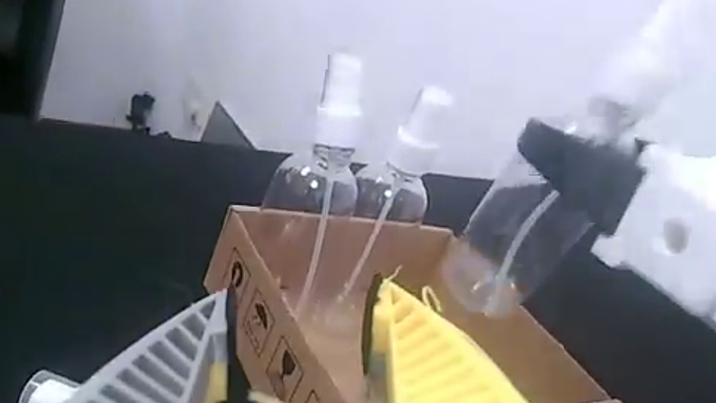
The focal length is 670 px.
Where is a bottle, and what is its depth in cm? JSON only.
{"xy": [313, 182], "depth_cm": 32.0}
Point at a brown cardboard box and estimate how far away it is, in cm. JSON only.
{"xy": [290, 365], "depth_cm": 28.9}
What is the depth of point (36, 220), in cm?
36.1
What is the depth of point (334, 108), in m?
0.300
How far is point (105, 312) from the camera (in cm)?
32.1
